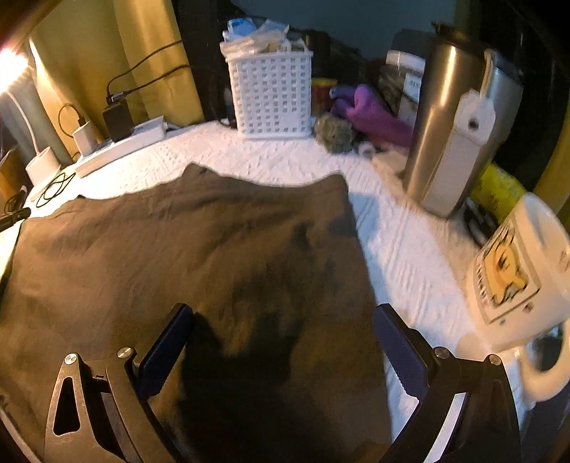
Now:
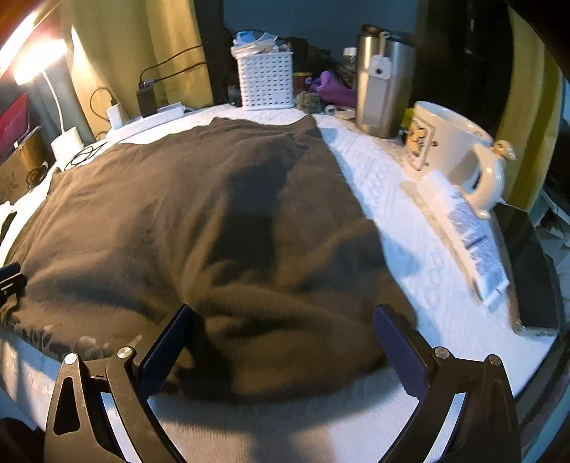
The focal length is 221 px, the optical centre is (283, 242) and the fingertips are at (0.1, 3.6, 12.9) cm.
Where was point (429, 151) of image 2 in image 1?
[514, 311]
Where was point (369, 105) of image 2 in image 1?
[442, 180]
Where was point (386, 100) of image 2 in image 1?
[471, 175]
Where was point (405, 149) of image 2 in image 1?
[477, 264]
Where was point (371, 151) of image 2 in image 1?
[427, 261]
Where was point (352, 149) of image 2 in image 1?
[401, 259]
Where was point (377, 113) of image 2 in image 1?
[452, 194]
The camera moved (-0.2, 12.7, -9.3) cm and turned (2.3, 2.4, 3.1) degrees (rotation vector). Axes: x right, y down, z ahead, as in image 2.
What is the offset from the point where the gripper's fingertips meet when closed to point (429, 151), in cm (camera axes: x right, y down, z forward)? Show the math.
In image 1: (514, 311)
Lens distortion: too large to triangulate
Depth by eye ≈ 16.8 cm
Right of the camera ≈ 14.4 cm
Down from the camera ≈ -9.0 cm
From the fingertips = (right, down, depth) - fingertips = (14.4, -9.0, 16.8) - (0.1, 3.6, 12.9) = (14.3, -12.6, 3.9) cm
Would the fingertips close on that exact spot? no
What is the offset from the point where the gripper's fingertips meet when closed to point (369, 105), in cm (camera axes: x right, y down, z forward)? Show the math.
In image 1: (442, 180)
Lens distortion: too large to triangulate
Depth by eye ≈ 23.1 cm
Right of the camera ≈ 11.3 cm
Down from the camera ≈ -17.9 cm
From the fingertips = (right, down, depth) - fingertips = (11.3, -17.9, 23.1) - (0.1, 3.6, 12.9) = (11.2, -21.5, 10.2) cm
Would the fingertips close on that exact spot? no
